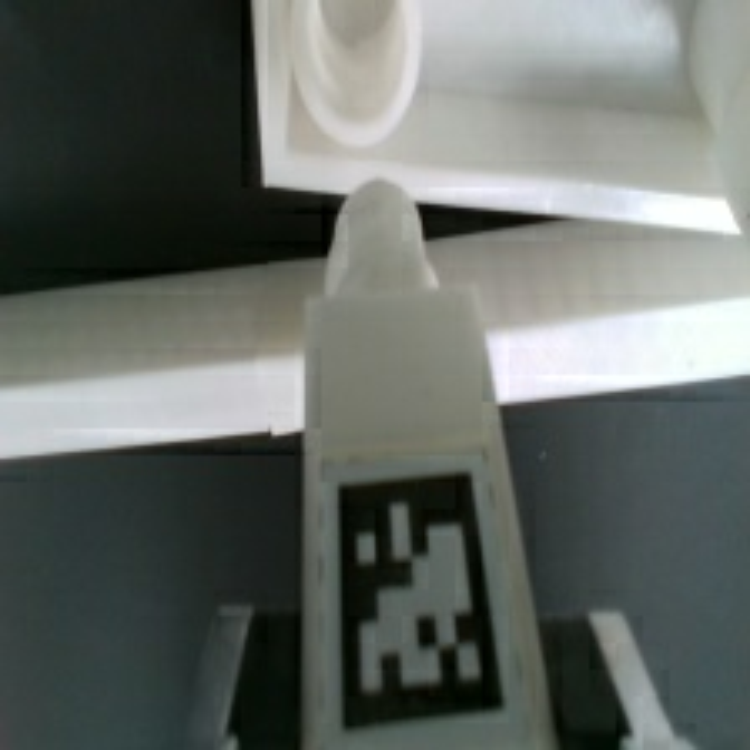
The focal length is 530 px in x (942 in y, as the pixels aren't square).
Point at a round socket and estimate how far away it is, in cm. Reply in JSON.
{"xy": [346, 61], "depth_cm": 15.3}
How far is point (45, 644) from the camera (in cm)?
31.8
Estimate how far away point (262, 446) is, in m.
0.244
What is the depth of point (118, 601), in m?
0.298
